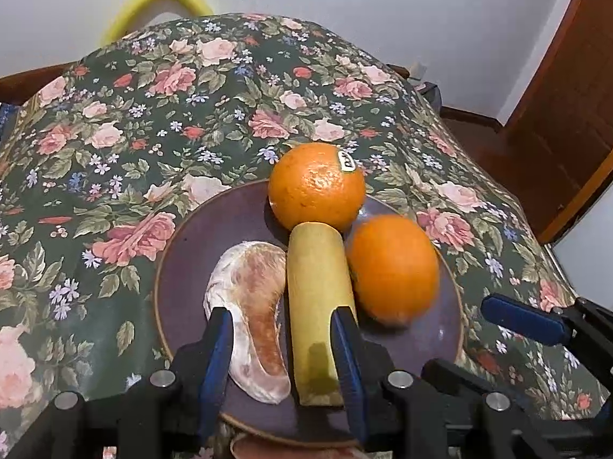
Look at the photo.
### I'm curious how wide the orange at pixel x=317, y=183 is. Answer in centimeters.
Around 6.4cm

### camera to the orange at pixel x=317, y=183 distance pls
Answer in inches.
Around 8.1in

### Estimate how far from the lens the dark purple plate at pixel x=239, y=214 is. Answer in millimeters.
Around 229mm

